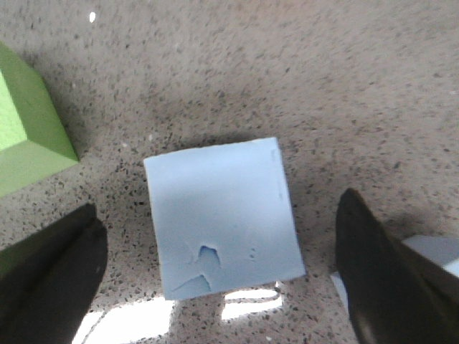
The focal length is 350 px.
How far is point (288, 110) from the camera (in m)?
0.220
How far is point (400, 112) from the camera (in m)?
0.225
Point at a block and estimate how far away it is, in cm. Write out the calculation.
Location: (224, 222)
Opposite edges: (209, 147), (235, 287)
Apparent span = √((235 − 209)² + (287 − 147)²) = 142 px
Real span ≈ 5.9 cm
Distance from the camera = focal length × real span ÷ apparent span = 350 × 5.9 ÷ 142 = 14.5 cm
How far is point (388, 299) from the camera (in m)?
0.078
